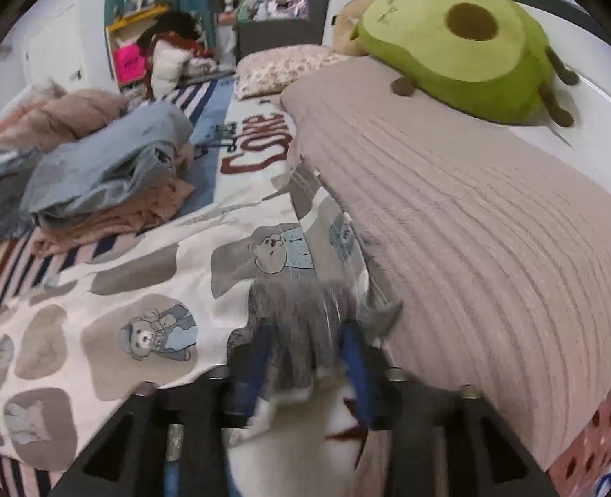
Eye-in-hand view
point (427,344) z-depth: 0.106 meters
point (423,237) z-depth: 0.130 meters
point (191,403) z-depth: 0.059 meters
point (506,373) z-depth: 0.070 meters
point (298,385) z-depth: 0.119 meters
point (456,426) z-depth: 0.052 meters
